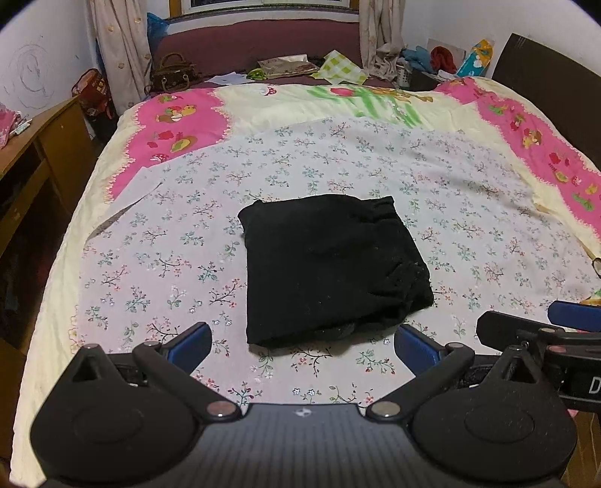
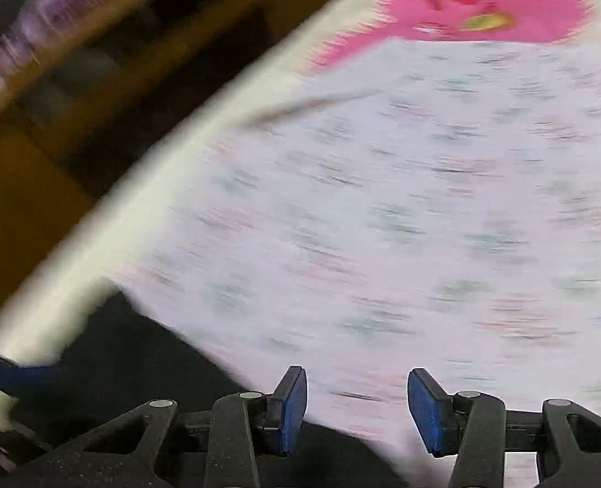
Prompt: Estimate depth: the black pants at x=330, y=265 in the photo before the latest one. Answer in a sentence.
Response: The black pants at x=330, y=265 in the photo before the latest one is at a depth of 0.367 metres.

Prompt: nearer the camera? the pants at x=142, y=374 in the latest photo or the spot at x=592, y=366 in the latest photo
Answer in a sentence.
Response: Comparing how far the pants at x=142, y=374 in the latest photo and the spot at x=592, y=366 in the latest photo are from the camera, the nearer is the spot at x=592, y=366 in the latest photo.

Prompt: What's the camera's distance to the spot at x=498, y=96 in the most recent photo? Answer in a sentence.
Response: The range from the camera to the spot at x=498, y=96 in the most recent photo is 0.381 metres.

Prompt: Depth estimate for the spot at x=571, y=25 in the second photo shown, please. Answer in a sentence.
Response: Measured from the camera, the spot at x=571, y=25 in the second photo shown is 0.407 metres away.

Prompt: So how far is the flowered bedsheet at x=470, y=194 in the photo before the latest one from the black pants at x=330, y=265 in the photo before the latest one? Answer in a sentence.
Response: The estimated distance from the black pants at x=330, y=265 in the photo before the latest one to the flowered bedsheet at x=470, y=194 in the photo before the latest one is 0.466 metres.

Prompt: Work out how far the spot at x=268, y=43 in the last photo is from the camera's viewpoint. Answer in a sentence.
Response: Relative to the camera, the spot at x=268, y=43 in the last photo sits at a depth of 0.994 metres.

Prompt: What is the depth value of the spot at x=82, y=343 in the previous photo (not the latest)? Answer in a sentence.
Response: Seen from the camera, the spot at x=82, y=343 in the previous photo (not the latest) lies at a depth of 0.311 metres.

